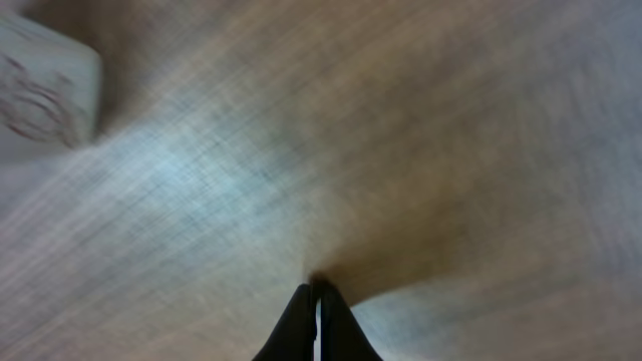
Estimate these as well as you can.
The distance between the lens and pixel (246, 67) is 3.3 in.
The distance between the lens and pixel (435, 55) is 2.9 in.
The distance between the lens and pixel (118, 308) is 4.7 in.
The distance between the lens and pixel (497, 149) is 3.1 in.
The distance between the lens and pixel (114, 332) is 4.9 in.
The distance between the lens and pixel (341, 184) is 3.4 in.
